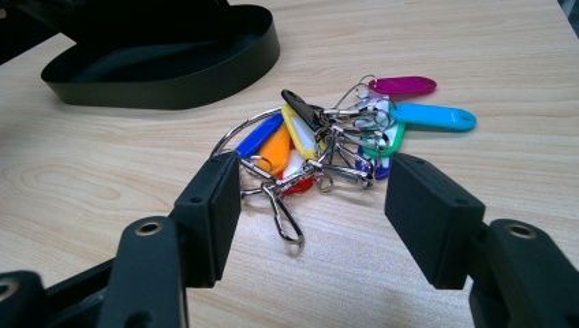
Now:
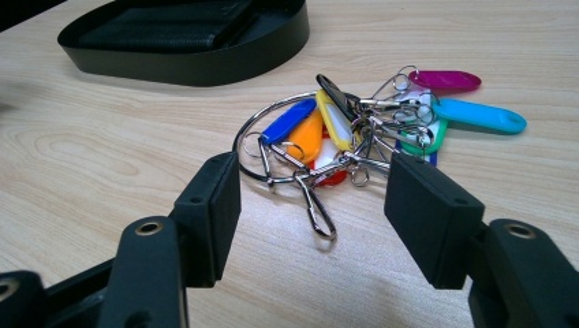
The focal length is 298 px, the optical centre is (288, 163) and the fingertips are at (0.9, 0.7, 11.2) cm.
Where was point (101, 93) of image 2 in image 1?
[85, 123]
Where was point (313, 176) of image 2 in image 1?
[279, 186]
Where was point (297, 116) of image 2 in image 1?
[266, 131]
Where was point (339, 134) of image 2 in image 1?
[304, 144]
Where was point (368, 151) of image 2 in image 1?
[330, 157]
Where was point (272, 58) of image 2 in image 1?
[245, 77]
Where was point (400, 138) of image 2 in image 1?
[362, 144]
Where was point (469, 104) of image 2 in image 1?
[425, 106]
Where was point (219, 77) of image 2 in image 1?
[196, 99]
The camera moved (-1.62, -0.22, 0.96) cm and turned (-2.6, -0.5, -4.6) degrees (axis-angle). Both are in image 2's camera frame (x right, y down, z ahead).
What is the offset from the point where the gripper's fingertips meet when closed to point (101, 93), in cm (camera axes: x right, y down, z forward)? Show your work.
Match in image 1: (85, 123)
Lens distortion: small
With the camera's turn undone = (85, 123) rotated by (2.6, 0.5, 4.6) degrees = (92, 93)
Parallax in x = 92 - 101 = -9 px, too small to triangulate
Depth by eye ~ 27.8 cm
Right of the camera ~ -17.7 cm
Down from the camera ~ -6.6 cm
Offset = (right, down, depth) - fingertips = (-17.7, -6.6, 27.8) - (0.9, 0.7, 11.2) = (-18.6, -7.3, 16.6) cm
If I closed now, would that point be between the fingertips? no
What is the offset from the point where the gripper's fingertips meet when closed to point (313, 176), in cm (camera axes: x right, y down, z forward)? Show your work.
Match in image 1: (279, 186)
Lens distortion: small
With the camera's turn undone = (279, 186) rotated by (2.6, 0.5, 4.6) degrees = (280, 172)
Parallax in x = 280 - 313 = -33 px
Pixels from centre = 280 - 288 = -8 px
Depth = (focal length * move right - pixels from centre * move ahead) / parallax = (298 * (-1.62) - (-8) * 0.96) / (-33) = (-482.76 - (-7.68)) / (-33) = -475.08 / (-33) = 14.4 cm
Right of the camera = (x - centre x) * depth / focal length = (313 - 288) * 14.4 / 298 = 1.2 cm
Down from the camera = (y - centre y) * depth / focal length = (176 - 163) * 14.4 / 298 = 0.6 cm
Offset = (right, down, depth) - fingertips = (1.2, 0.6, 14.4) - (0.9, 0.7, 11.2) = (0.3, -0.1, 3.2) cm
If I closed now, would that point be between the fingertips? no
